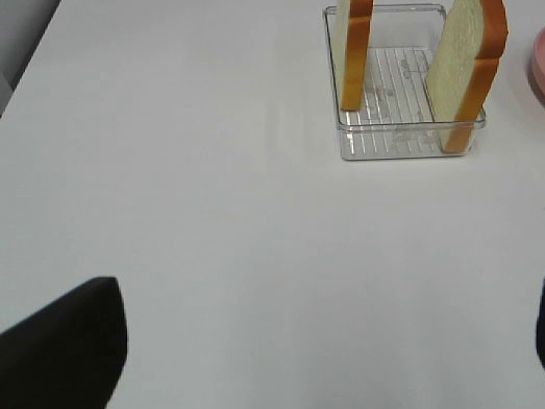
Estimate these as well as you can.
How big is the sideways gap from the hand to the bread @ (466, 56), and which way in mm?
119 right
How much reach is still needed along the approach axis to get level with the bread @ (466, 56) in mm?
341
